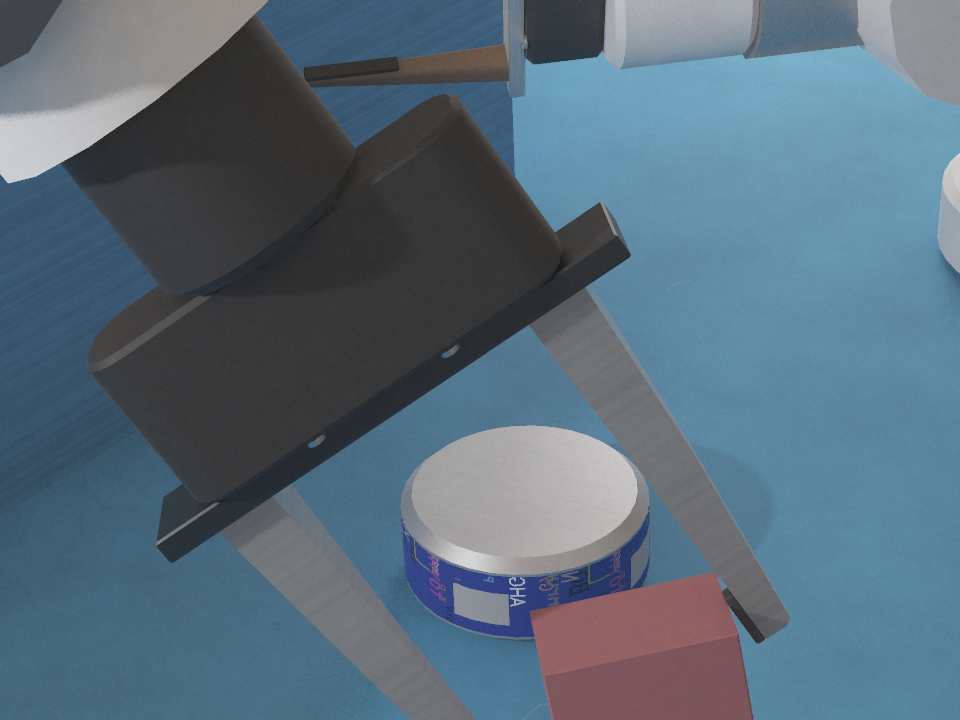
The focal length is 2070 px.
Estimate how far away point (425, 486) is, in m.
0.706
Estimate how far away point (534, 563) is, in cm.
67.0
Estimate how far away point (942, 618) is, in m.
0.690
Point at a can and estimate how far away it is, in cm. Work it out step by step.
Location: (522, 527)
Opposite edges: (402, 533), (649, 533)
Span in the image = 649 - 402 = 247 px
True span ≈ 8.3 cm
Depth = focal length × true span / span in the image = 2070 × 8.3 / 247 = 69.6 cm
